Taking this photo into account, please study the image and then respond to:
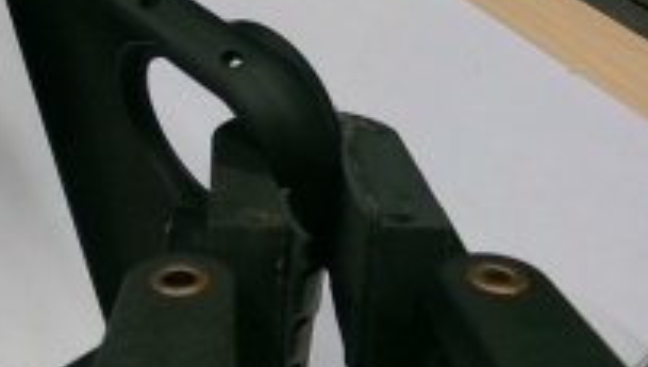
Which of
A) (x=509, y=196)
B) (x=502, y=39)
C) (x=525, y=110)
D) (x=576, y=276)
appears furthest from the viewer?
(x=502, y=39)

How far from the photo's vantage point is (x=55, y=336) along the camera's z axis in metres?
0.309

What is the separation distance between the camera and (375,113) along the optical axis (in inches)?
16.52

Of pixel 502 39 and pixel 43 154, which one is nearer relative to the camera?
pixel 43 154

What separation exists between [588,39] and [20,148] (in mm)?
396

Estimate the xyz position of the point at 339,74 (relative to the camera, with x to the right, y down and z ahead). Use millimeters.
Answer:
(9, -69, 440)

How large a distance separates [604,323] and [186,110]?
246 mm

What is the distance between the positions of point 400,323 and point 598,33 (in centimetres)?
49.5

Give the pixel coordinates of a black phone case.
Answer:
[126, 68]

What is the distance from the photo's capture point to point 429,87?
0.439 meters

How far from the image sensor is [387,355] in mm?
82

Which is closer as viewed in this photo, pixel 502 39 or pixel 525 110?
pixel 525 110

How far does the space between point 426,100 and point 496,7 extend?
0.147 m

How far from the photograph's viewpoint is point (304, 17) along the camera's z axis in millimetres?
475

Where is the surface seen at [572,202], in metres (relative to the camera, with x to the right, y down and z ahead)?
(0.131, 0.009, 0.388)

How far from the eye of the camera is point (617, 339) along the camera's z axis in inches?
13.31

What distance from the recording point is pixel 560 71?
0.458 meters

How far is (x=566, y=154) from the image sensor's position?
0.411m
